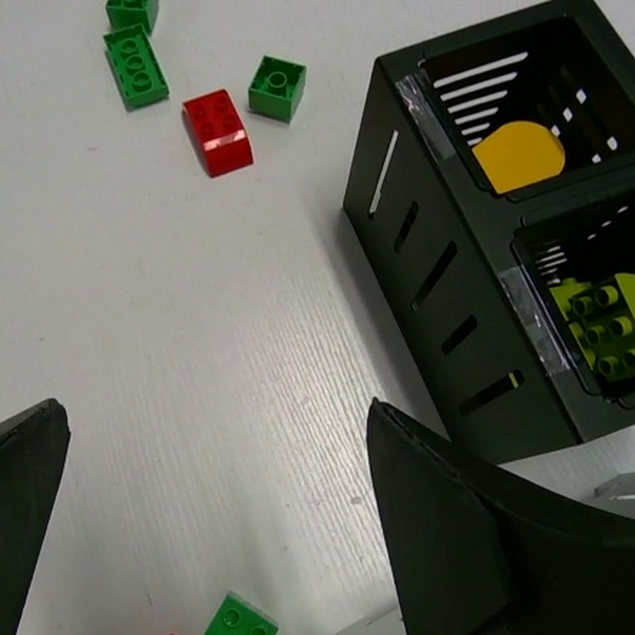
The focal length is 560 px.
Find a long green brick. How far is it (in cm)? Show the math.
Pixel: (142, 85)
Edge pixels: (115, 73), (156, 59)
Apparent size = √((156 − 115)² + (73 − 59)²) = 43 px
True size ≈ 3.2 cm
Depth = focal length × true size / apparent size = 560 × 3.2 / 43 = 41.7 cm
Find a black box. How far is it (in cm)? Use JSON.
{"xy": [466, 257], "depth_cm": 23.7}
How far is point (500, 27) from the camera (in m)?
0.26
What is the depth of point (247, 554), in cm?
31.7
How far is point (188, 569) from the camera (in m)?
0.32
